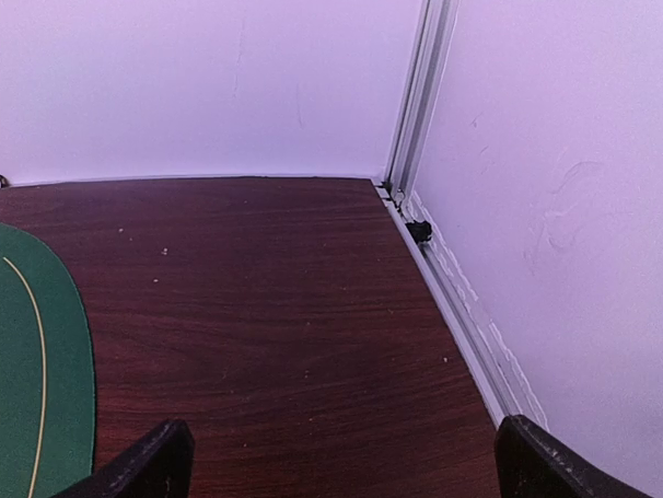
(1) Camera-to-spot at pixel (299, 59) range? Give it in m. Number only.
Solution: 0.365
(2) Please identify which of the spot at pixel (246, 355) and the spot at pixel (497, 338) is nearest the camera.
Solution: spot at pixel (246, 355)
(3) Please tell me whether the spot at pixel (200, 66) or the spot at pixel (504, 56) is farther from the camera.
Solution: spot at pixel (200, 66)
